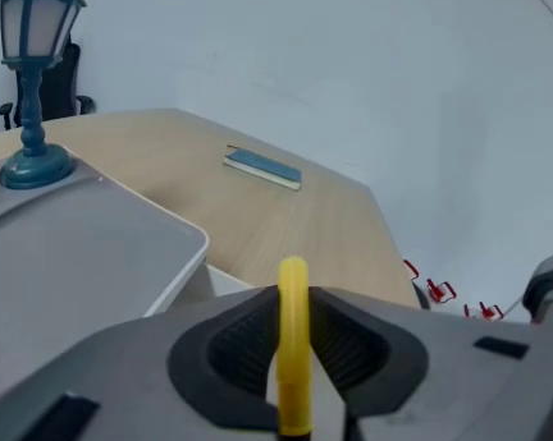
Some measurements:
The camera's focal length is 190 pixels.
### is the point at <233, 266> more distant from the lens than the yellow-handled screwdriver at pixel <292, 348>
Yes

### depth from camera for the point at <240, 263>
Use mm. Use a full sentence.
The point at <240, 263> appears at a camera distance of 260 mm.

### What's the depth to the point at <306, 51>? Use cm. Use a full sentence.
The range from the camera to the point at <306, 51> is 57.7 cm.

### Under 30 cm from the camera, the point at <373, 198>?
No

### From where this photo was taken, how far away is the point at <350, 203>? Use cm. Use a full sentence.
The camera sees the point at <350, 203> at a depth of 56.0 cm.

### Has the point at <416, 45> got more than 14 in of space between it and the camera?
Yes

